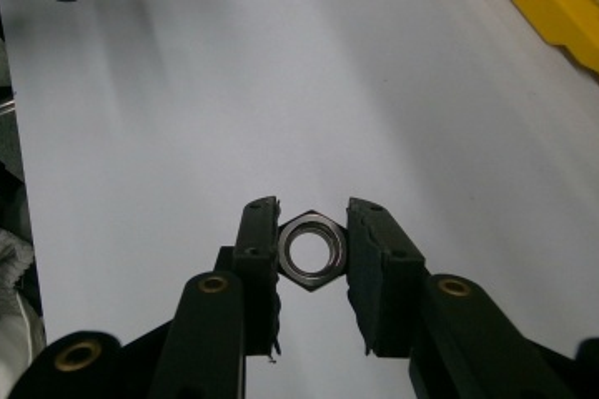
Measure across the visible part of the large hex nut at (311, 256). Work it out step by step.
True size ≈ 2.4 cm
Endpoints: (311, 211), (311, 290)
Size in the image = 290 − 211 = 79 px
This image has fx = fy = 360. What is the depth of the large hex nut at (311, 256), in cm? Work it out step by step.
Depth = focal length × true size ÷ size in the image = 360 × 2.4 ÷ 79 = 10.9 cm
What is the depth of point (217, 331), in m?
0.06
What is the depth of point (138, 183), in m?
0.24
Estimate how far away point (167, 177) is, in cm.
23.5
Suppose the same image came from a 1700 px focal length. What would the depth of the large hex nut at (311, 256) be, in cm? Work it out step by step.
Depth = focal length × true size ÷ size in the image = 1700 × 2.4 ÷ 79 = 51.6 cm
